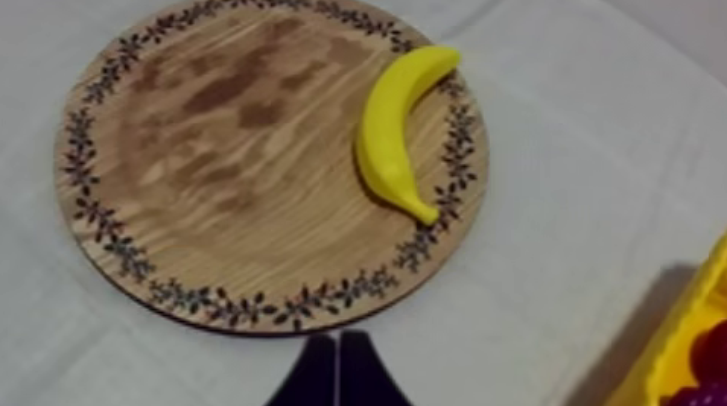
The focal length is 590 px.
Question: depth check: the spot at pixel (x=146, y=324) beyond the spot at pixel (x=95, y=91)?
Answer: no

Question: depth of the banana at pixel (x=393, y=134)
Answer: approx. 38.2 cm

Question: i need the depth for the board at pixel (x=215, y=157)
Answer: approx. 38.9 cm

Question: Checking: how far is the spot at pixel (x=574, y=365) from my camera right now?
Answer: approx. 34.8 cm

Question: Tell me the distance from the viewpoint to the spot at pixel (x=607, y=256).
Answer: approx. 39.6 cm

Question: Checking: how far is the spot at pixel (x=362, y=250) from my camera right now?
Answer: approx. 35.9 cm

